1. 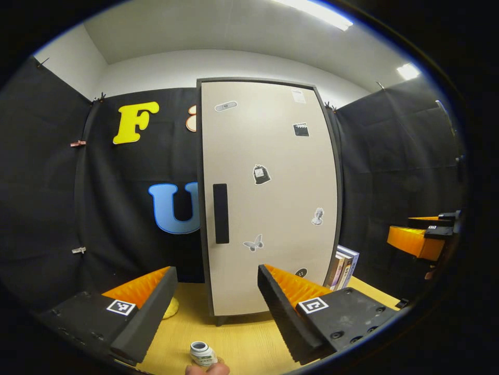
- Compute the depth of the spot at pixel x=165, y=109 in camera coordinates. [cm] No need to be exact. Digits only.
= 79
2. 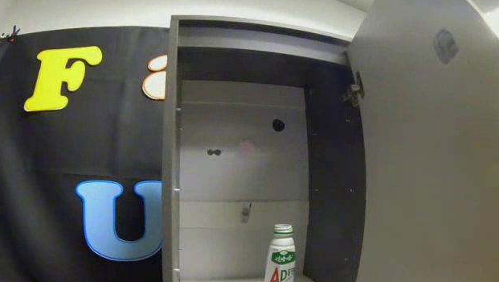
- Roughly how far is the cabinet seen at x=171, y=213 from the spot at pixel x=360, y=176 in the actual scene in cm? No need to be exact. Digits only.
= 35
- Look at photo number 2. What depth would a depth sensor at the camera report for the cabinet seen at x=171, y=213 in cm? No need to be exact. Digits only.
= 33
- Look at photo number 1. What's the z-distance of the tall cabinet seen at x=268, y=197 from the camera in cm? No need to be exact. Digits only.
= 38
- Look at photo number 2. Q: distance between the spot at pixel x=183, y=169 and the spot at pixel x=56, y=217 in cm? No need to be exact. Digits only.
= 46
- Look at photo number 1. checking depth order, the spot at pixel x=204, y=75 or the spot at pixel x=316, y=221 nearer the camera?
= spot at pixel x=316, y=221
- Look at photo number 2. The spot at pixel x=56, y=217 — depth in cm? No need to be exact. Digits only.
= 59
